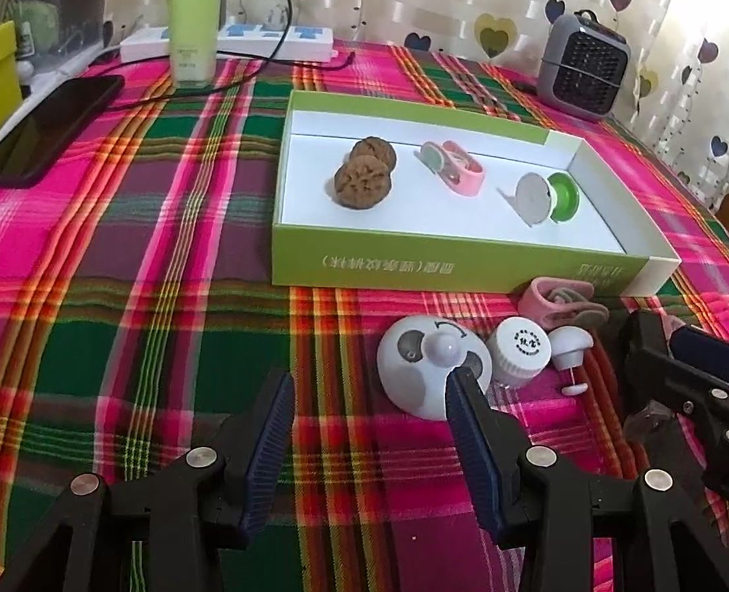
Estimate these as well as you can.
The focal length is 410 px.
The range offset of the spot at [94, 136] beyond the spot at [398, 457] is 10.0 cm.
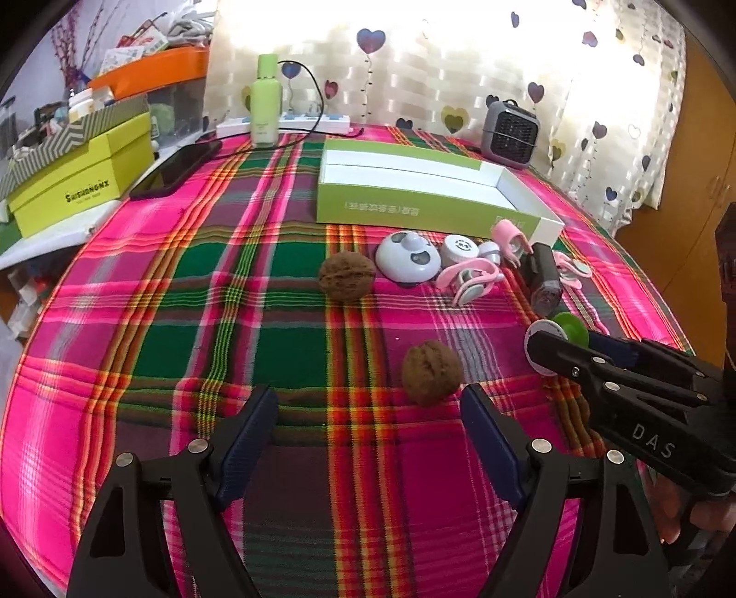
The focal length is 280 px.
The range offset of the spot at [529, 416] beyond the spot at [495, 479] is 5.5 cm.
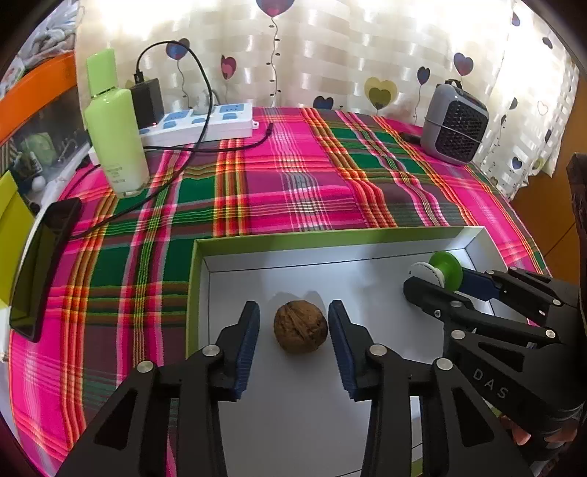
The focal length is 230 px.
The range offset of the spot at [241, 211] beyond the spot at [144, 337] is 6.7 cm.
